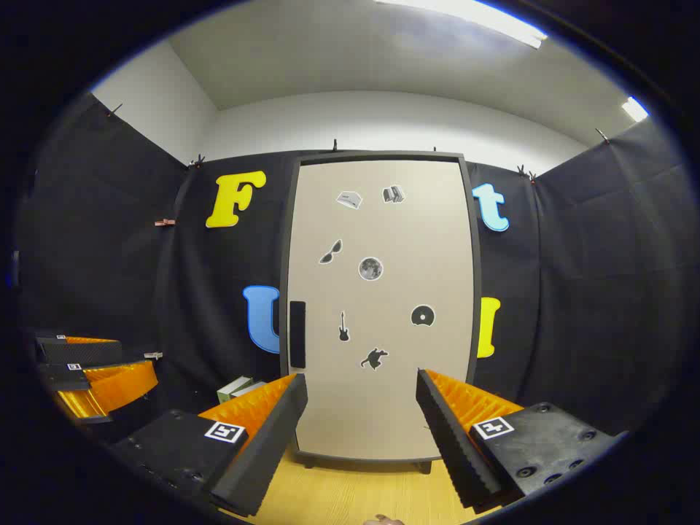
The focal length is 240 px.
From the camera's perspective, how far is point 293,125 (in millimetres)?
1257

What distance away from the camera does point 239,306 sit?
90.5 centimetres

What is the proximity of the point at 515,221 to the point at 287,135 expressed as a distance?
4.649 ft

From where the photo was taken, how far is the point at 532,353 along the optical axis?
0.83 metres

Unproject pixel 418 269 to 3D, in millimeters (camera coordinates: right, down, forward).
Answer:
(130, 15, 427)

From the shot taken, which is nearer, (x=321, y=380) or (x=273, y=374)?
(x=321, y=380)

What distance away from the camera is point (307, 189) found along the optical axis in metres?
0.47

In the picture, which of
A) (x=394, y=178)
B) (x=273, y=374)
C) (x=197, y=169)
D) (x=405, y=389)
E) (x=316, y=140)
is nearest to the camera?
(x=405, y=389)

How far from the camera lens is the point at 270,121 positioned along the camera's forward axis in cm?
126.5

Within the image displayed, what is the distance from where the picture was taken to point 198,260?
0.93m

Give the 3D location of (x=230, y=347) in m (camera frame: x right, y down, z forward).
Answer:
(-0.526, 0.418, 0.869)

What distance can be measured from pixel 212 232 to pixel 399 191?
35.44 inches

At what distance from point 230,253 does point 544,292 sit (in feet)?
4.88

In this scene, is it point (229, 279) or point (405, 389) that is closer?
point (405, 389)

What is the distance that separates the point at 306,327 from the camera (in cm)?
42.5

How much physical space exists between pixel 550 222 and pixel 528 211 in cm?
14.0

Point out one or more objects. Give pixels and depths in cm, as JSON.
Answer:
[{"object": "cabinet door", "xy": [378, 306], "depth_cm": 42.2}, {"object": "dark handle", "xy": [297, 334], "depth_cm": 41.7}]

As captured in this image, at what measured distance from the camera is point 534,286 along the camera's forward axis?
0.89 m
